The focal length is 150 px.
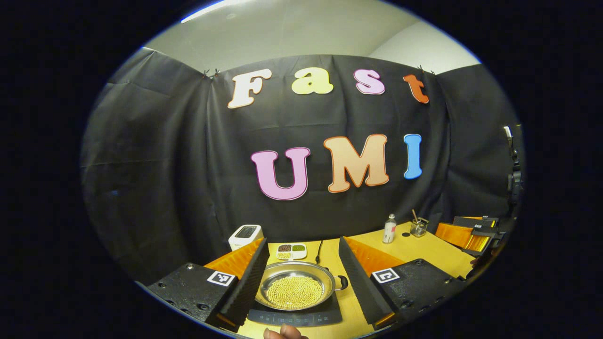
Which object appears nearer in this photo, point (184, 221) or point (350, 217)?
point (184, 221)

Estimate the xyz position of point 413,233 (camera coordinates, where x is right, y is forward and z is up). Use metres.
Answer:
(0.642, 0.609, -0.399)

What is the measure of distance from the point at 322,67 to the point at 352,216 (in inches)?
40.12

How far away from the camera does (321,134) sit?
714 millimetres

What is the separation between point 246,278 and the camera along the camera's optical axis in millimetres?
67

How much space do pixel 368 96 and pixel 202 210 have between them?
1179 millimetres

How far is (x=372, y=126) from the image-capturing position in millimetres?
696

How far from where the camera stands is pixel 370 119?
0.695m

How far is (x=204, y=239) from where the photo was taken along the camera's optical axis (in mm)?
639

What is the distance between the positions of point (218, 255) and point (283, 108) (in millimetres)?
1056

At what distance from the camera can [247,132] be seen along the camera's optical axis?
745 mm

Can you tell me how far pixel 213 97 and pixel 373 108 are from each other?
1.023 m

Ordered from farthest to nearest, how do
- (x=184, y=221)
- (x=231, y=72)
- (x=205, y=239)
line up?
(x=231, y=72), (x=205, y=239), (x=184, y=221)

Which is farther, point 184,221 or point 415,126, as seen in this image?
point 415,126

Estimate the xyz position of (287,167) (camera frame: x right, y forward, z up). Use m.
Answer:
(-0.066, 0.739, 0.023)

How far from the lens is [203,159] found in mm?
745

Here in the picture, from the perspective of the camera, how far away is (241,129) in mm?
748

